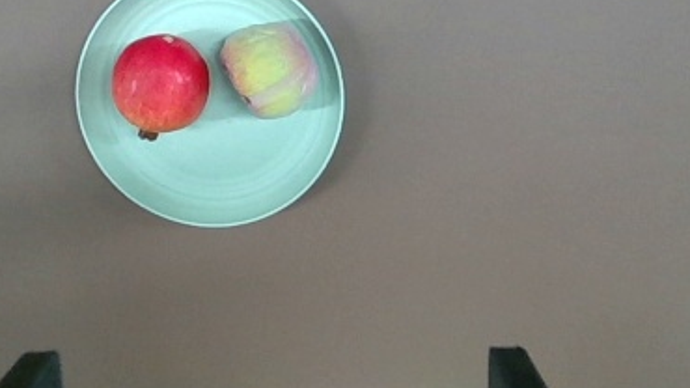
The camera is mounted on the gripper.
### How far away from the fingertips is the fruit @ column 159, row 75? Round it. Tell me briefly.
Estimated at 0.41 m.

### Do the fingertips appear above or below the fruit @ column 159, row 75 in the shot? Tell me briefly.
In the shot, the fingertips are below the fruit @ column 159, row 75.

